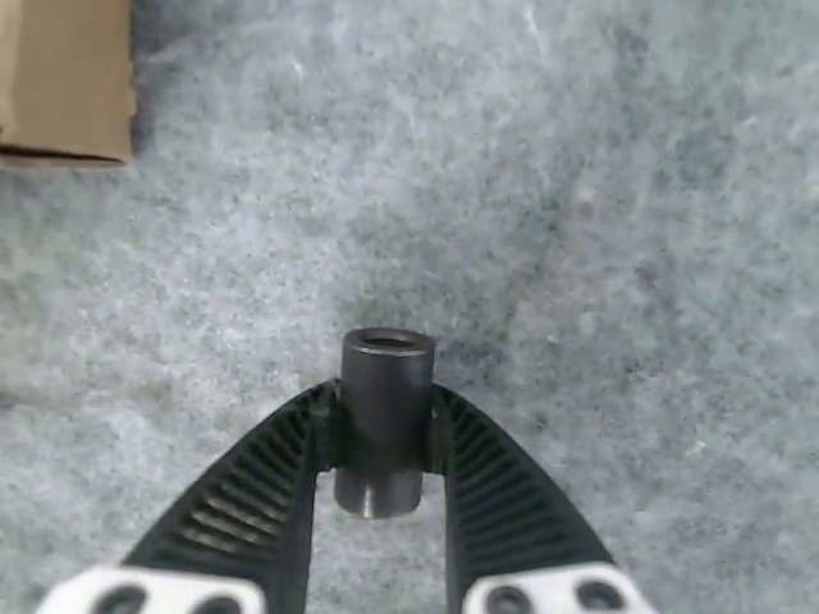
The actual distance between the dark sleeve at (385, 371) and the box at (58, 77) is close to 8 centimetres.
